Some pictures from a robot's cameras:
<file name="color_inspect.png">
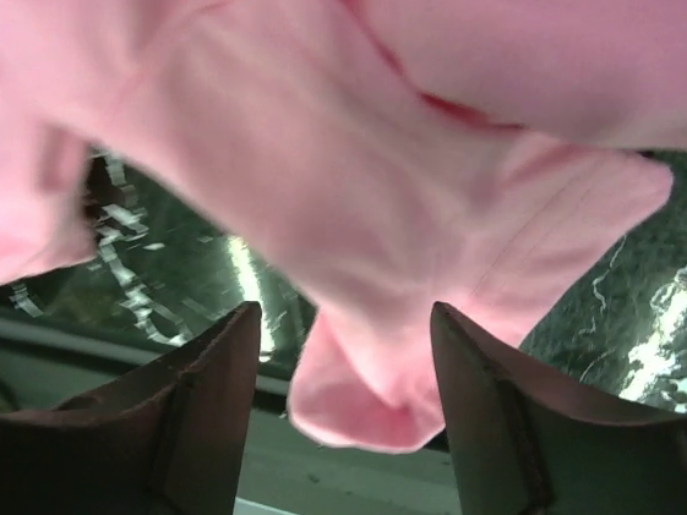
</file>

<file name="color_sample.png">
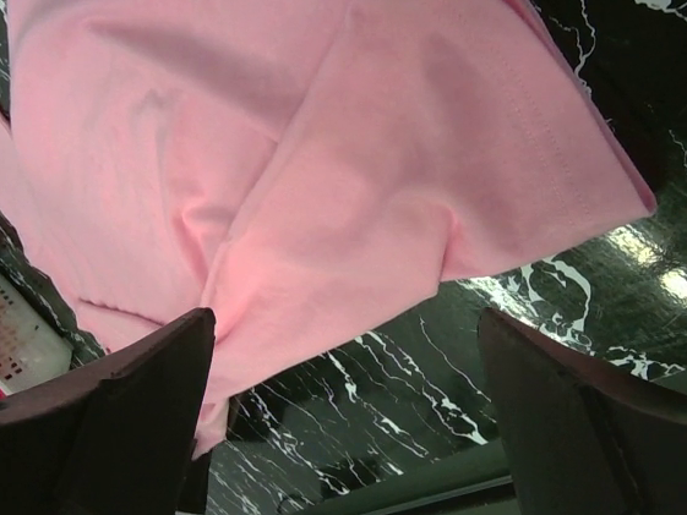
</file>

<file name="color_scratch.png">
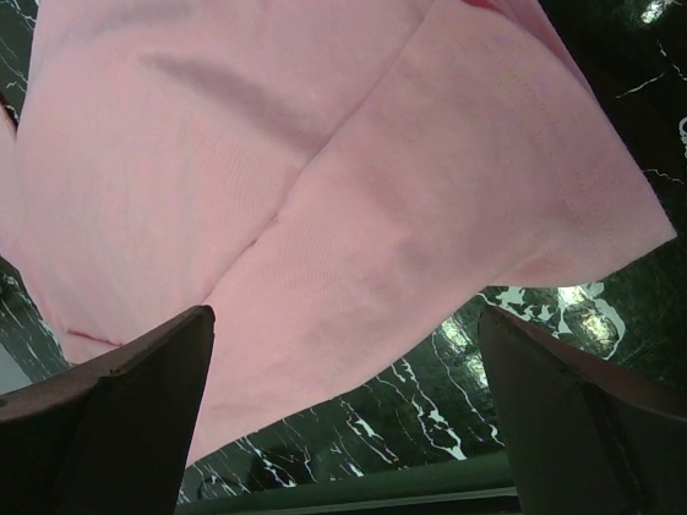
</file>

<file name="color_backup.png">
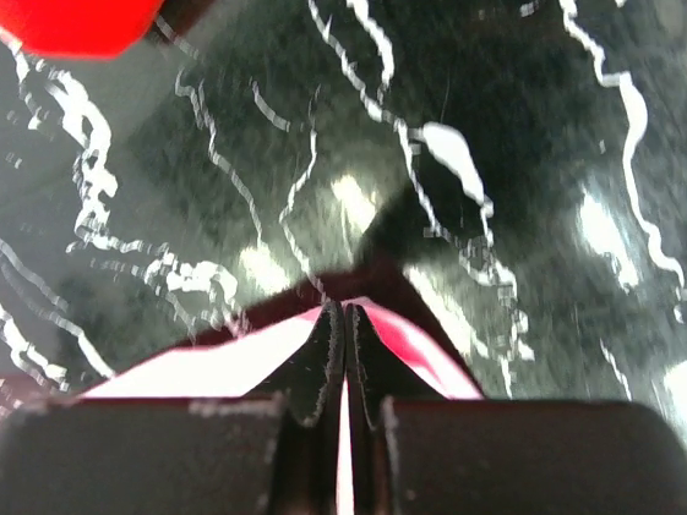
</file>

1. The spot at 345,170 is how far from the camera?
The depth is 0.146 metres.
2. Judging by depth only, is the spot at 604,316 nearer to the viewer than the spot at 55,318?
Yes.
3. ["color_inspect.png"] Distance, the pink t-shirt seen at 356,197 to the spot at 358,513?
I'd say 0.248 metres.
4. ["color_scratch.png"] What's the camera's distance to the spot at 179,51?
It's roughly 0.272 metres from the lens.
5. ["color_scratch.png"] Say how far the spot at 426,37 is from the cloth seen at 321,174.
My estimate is 0.085 metres.
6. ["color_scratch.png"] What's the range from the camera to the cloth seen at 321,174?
Looks like 0.246 metres.
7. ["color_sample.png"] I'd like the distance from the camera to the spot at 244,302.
Looks like 0.331 metres.
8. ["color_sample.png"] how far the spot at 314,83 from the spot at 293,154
They're about 0.040 metres apart.
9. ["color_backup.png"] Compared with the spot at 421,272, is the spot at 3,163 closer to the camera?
No.
